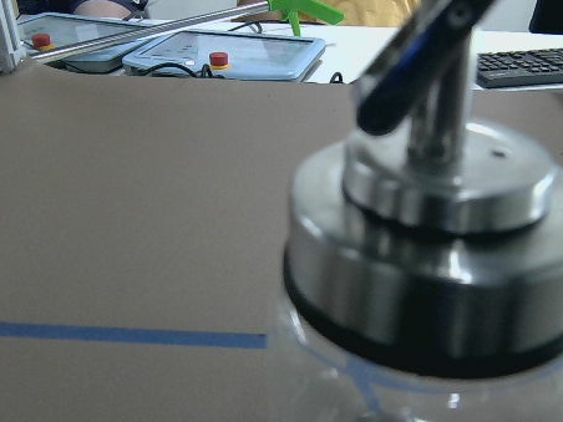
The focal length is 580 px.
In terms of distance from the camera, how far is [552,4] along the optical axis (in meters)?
0.664

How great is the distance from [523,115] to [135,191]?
37.6cm

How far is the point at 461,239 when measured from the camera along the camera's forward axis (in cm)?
13.4

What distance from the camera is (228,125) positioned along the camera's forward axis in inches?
21.08

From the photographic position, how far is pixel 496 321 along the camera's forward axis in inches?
5.27

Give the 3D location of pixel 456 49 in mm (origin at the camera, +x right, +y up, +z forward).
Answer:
(34, 31, 109)

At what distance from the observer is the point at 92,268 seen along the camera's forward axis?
35.2 cm

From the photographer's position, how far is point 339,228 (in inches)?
5.59

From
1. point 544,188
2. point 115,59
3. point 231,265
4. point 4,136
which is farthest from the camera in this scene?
point 115,59

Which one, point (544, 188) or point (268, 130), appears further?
point (268, 130)

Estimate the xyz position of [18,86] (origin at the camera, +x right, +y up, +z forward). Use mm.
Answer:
(-271, 129, 619)

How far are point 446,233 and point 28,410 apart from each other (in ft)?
0.707

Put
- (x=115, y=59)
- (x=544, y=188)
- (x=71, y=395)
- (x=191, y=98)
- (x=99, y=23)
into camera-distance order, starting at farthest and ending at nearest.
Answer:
(x=99, y=23)
(x=115, y=59)
(x=191, y=98)
(x=71, y=395)
(x=544, y=188)

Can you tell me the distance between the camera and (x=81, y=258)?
0.361 m

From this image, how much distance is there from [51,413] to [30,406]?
0.011 m

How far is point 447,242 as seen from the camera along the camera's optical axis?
0.439 ft

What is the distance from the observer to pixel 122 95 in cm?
60.2

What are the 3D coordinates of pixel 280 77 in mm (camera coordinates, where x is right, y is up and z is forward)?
(0, 202, 878)

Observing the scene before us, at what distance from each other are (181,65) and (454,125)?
0.817 meters

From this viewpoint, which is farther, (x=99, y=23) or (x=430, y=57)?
(x=99, y=23)

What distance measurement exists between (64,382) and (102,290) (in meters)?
0.067

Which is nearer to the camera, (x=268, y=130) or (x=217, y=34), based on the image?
(x=268, y=130)

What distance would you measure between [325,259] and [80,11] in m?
1.458
